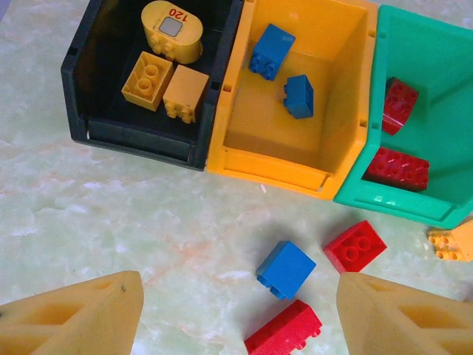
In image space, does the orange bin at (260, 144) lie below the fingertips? no
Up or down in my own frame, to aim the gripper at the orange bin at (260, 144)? down
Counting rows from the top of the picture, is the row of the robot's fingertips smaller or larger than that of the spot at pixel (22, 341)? smaller
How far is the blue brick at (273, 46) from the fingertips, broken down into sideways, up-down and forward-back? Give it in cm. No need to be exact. 3 to the right, 5 up and 25 forward
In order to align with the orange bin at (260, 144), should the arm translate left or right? right
